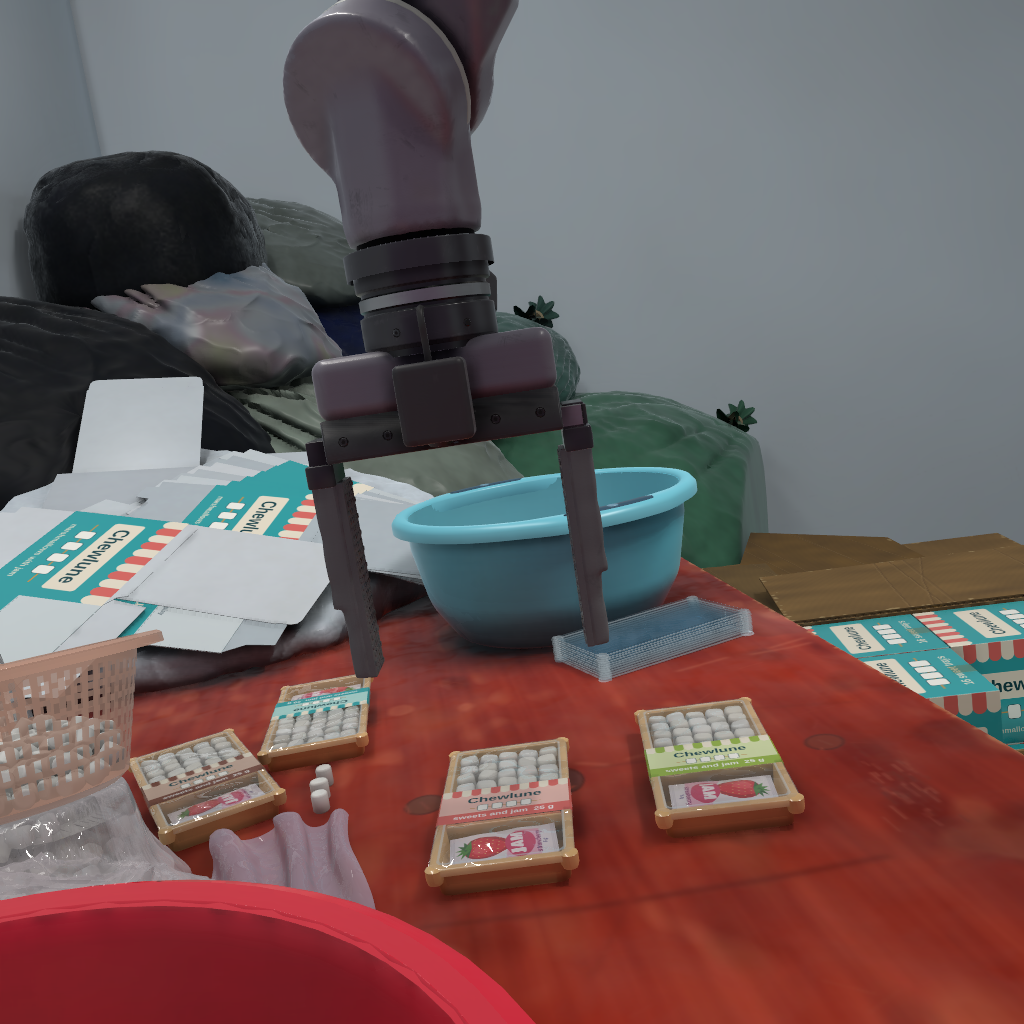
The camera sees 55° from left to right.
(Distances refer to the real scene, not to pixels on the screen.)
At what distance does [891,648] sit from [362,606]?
0.93m

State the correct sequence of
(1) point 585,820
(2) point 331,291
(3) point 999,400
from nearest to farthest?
1. (1) point 585,820
2. (2) point 331,291
3. (3) point 999,400

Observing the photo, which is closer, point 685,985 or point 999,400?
point 685,985

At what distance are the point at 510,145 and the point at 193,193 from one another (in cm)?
120.6

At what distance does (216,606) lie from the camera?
0.89 metres

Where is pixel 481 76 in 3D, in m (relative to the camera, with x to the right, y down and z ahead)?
(-0.014, -0.196, 0.442)

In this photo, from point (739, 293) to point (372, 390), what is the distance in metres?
2.51

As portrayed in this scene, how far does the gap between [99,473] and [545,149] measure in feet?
6.10

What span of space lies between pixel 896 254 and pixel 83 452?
2.42 metres

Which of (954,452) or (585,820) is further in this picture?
(954,452)

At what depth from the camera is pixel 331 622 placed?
0.91m

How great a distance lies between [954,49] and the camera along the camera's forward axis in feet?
9.13

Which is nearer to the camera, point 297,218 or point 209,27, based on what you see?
point 297,218

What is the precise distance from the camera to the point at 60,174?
1641 mm

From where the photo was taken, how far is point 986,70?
280.5 cm

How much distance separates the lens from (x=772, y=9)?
8.831 ft

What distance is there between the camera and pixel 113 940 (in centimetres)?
26.9

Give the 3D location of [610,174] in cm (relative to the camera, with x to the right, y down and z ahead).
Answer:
(27.0, -92.4, 268.8)

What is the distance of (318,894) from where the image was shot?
0.26 metres

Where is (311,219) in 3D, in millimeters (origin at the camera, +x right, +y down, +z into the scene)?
(-479, -699, 2347)

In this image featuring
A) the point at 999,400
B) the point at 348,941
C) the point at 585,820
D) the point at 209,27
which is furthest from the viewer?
the point at 999,400

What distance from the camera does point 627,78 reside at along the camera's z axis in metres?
2.66

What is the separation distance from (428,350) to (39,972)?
10.78 inches
